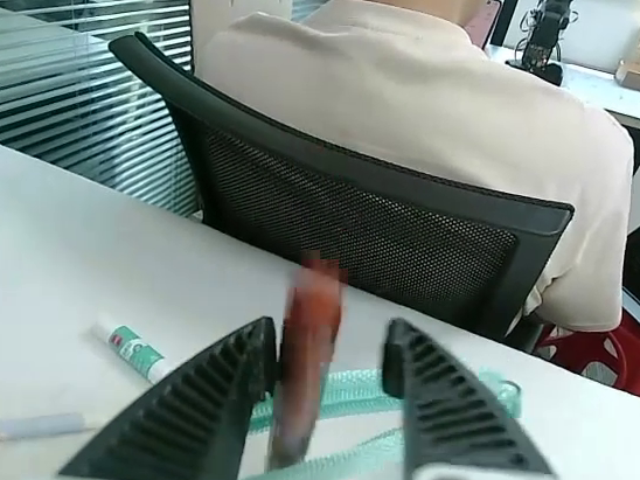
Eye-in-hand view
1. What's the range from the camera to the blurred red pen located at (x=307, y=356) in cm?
About 13.0 cm.
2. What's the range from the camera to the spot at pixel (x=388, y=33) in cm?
About 47.1 cm.
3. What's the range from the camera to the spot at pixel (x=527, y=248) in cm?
About 42.9 cm.
